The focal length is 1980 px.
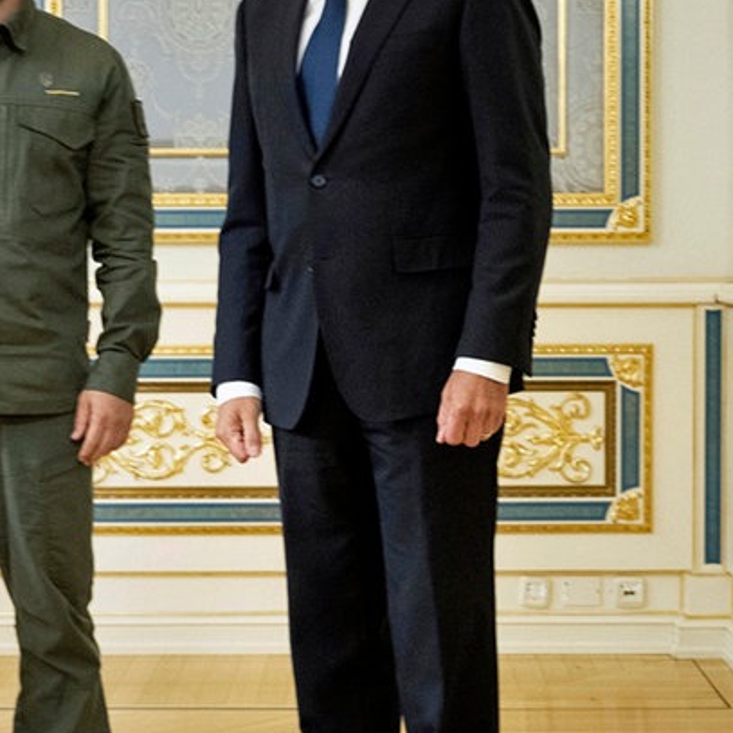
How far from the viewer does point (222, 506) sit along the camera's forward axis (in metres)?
4.61

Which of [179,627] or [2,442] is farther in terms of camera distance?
[179,627]

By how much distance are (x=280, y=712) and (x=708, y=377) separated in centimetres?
133

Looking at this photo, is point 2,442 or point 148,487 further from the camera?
point 148,487

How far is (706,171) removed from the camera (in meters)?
4.63

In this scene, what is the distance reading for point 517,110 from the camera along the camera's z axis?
2390mm

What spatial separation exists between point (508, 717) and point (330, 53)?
1.86m

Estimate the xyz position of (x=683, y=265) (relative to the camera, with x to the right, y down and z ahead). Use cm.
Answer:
(74, -23, 463)

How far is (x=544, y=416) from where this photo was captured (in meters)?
4.62

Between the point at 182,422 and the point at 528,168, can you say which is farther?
the point at 182,422

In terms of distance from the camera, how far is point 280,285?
8.34 ft

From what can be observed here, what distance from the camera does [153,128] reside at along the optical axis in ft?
15.1

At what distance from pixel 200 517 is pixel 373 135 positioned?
91.1 inches

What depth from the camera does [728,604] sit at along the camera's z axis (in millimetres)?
4608

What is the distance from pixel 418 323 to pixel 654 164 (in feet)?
7.65

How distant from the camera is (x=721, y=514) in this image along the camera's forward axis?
4.62m

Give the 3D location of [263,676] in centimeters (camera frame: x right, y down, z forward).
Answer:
(-23, 68, 434)

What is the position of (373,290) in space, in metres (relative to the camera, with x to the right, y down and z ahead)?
(0.01, -0.09, 2.42)

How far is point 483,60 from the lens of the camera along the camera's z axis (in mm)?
2396

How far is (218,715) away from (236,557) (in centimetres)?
70

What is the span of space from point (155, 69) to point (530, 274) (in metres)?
2.39
